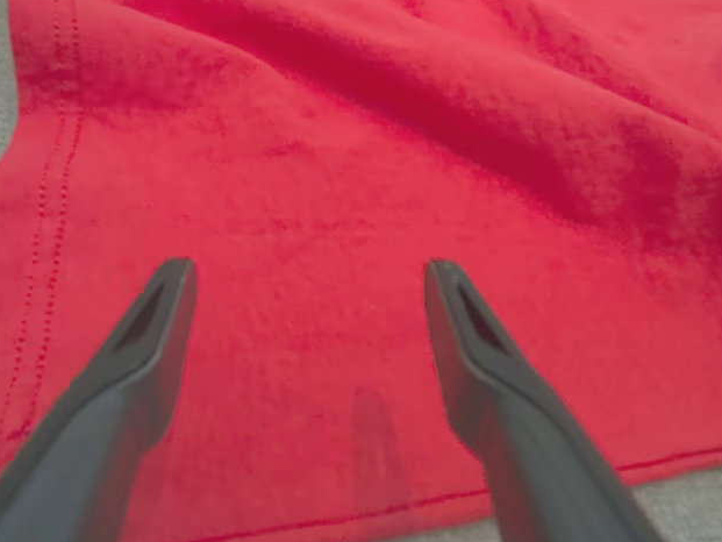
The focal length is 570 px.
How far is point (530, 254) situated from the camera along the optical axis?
17.4cm

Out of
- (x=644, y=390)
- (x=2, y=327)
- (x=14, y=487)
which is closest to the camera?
(x=14, y=487)

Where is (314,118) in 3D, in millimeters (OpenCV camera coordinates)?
(-15, -50, 181)

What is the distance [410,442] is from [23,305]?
0.308 feet

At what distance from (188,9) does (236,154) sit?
6.8 cm

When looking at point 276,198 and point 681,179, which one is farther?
point 681,179

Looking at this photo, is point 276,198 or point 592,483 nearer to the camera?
point 592,483

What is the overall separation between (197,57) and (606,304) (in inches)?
5.60

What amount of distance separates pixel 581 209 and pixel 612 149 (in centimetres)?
2.0

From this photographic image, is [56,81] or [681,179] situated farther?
[681,179]

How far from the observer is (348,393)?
0.133 metres

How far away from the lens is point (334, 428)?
0.420 ft

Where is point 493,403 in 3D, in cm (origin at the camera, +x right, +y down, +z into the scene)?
(1.8, 1.8, 8.0)

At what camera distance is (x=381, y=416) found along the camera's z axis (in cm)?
13.3

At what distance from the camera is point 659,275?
181 mm

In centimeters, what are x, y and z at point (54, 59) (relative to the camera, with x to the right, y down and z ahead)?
(-9.2, -6.4, 15.7)

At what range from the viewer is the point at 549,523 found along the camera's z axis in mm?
68

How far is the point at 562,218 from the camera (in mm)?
186

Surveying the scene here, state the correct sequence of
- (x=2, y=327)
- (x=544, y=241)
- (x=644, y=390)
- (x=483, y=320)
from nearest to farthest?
(x=483, y=320), (x=2, y=327), (x=644, y=390), (x=544, y=241)

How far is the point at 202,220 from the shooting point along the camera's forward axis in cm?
14.9

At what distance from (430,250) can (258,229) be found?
0.160 feet

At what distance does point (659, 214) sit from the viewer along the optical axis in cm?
18.6

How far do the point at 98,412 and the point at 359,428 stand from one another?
0.230 ft
